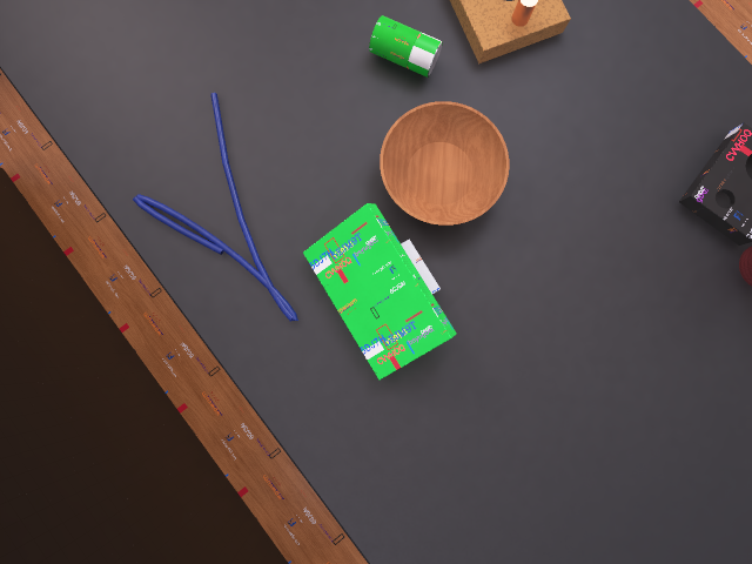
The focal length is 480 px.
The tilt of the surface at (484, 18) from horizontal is 0°.
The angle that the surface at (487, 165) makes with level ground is 43°.
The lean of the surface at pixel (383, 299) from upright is 64°.
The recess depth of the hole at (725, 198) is 0.6 cm.
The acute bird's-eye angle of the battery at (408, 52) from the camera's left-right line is 25°.
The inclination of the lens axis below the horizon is 82°.
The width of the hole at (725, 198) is 1.8 cm.
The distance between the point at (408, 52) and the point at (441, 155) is 9.7 cm.
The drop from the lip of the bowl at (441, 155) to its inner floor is 2.7 cm.
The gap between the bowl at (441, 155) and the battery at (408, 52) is 3.8 cm.
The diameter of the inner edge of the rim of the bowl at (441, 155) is 10.8 cm.
